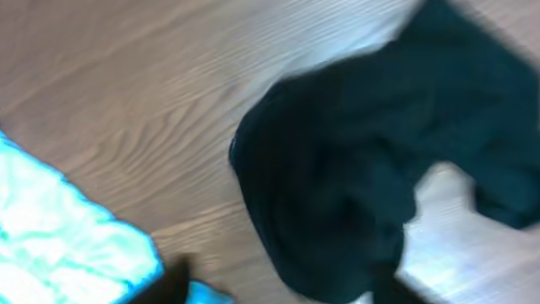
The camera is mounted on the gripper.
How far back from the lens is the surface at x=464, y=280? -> 13.3 inches.
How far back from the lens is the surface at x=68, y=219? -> 15.6 inches.
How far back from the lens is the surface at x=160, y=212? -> 15.1 inches.
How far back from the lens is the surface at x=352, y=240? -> 12.6 inches.
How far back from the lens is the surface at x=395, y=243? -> 12.9 inches.
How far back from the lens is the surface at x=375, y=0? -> 12.5 inches.
